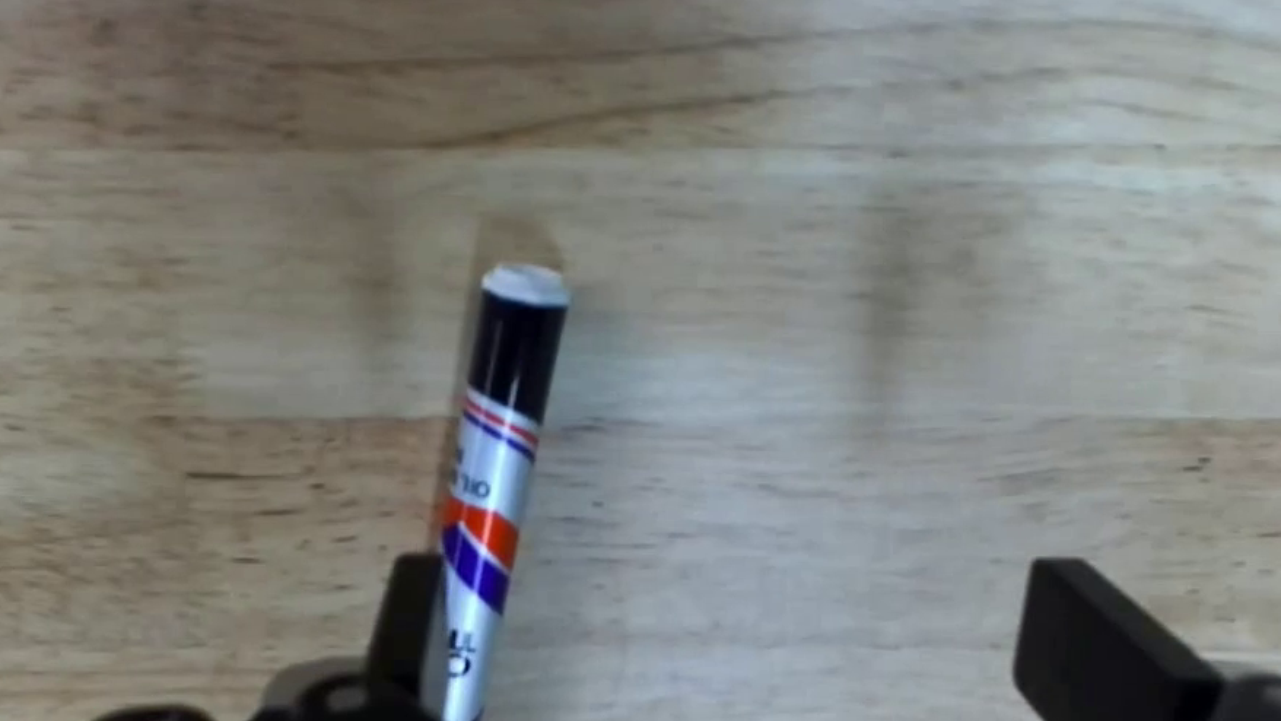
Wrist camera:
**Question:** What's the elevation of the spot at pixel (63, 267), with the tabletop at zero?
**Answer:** about 0.000 m

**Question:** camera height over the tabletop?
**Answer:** about 0.200 m

